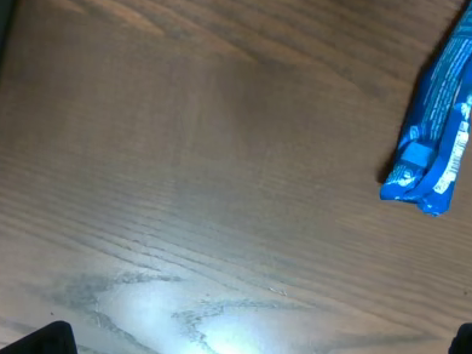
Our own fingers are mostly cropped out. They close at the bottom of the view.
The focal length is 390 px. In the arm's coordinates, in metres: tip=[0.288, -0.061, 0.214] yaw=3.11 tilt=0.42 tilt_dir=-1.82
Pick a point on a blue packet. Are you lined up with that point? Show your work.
Blue packet: pixel (455, 102)
Going straight down, the gripper lands at: (233, 233)
Gap right in the image ≈ 0.167 m
Gap up in the image ≈ 0.103 m
Image right, in the arm's axes = (cos(yaw), sin(yaw)) = (cos(3.11), sin(3.11)) = (-1.000, 0.032)
Image up, in the arm's axes = (-sin(yaw), cos(yaw)) = (-0.032, -1.000)
Move = gap right × image right + gap up × image up = 0.167 × (-1.000, 0.032) + 0.103 × (-0.032, -1.000) = (-0.170, -0.098) m
New position = tip + move = (0.288, -0.061) + (-0.170, -0.098) = (0.118, -0.159) m
Length of the move = √((-0.170)² + (-0.098)²) = 0.196 m
Lined up (within 0.02 m)? 0.196 ≥ 0.02, so no
